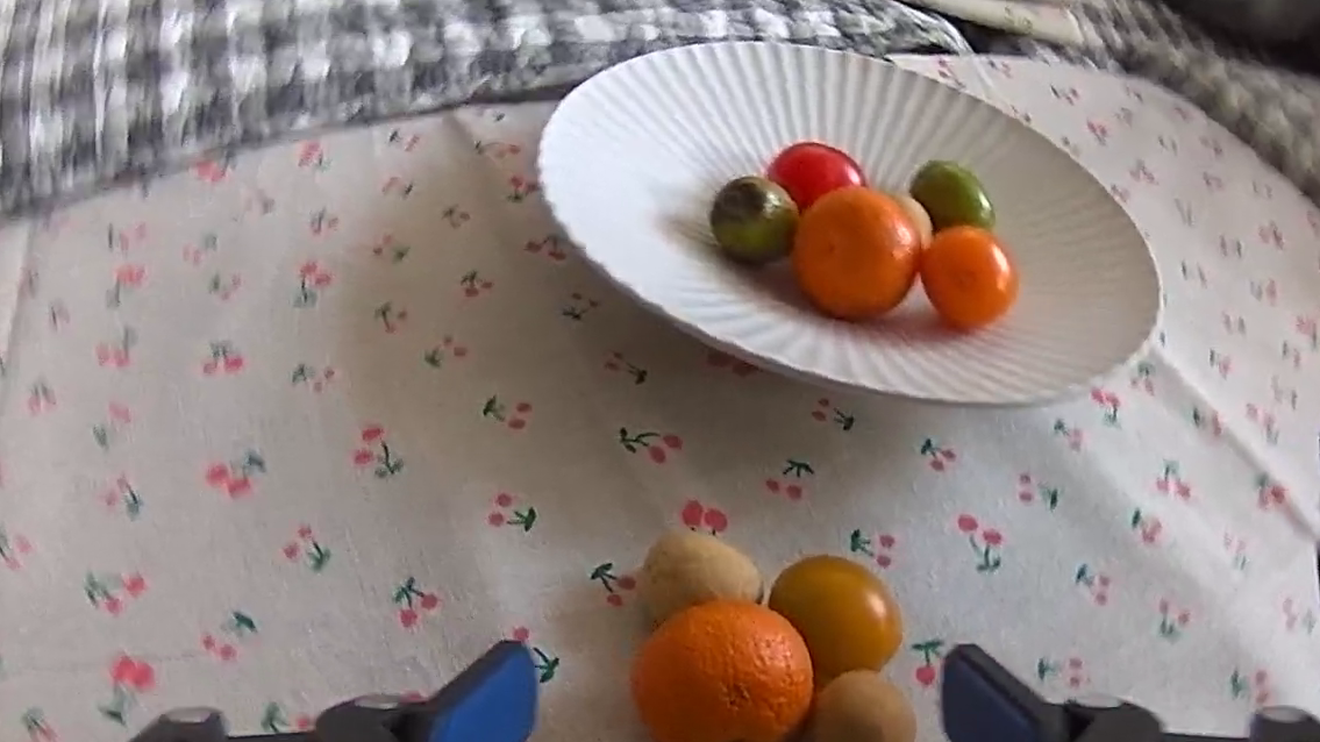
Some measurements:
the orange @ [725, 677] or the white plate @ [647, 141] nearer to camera The orange
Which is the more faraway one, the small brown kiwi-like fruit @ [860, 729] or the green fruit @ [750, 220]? The green fruit
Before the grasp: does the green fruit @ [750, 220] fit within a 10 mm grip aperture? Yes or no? No
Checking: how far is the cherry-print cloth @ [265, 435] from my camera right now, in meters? 0.219 m
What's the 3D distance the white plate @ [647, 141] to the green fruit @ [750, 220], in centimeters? 6.0 cm
